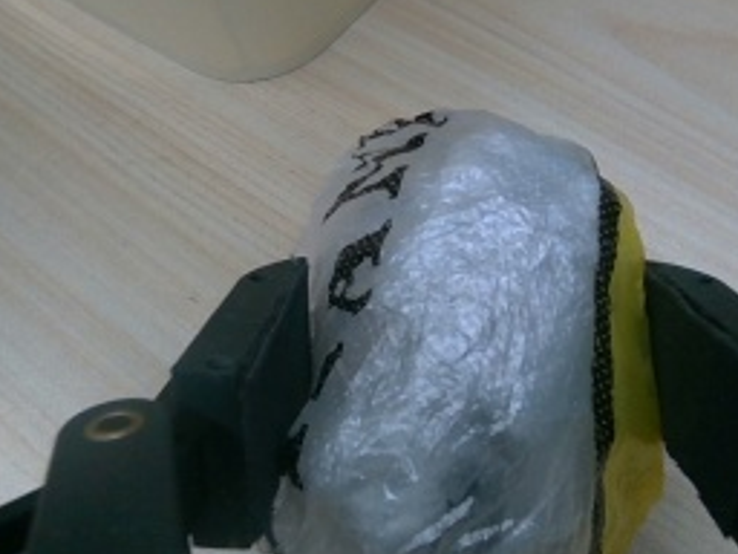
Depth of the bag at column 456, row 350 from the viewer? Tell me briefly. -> Estimated at 7.3 cm.
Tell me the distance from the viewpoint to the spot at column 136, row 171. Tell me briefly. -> Approximately 15.8 cm.
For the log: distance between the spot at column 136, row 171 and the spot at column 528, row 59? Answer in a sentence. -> I'd say 10.3 cm.
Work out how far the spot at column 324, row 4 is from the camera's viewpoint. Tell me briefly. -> 15.3 cm from the camera.
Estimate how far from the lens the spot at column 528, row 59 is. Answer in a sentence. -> The depth is 15.8 cm.
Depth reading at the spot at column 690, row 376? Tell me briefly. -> Roughly 7.7 cm.
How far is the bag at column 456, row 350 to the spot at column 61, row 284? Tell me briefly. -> 10.9 cm or so.
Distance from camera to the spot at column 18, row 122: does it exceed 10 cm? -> yes
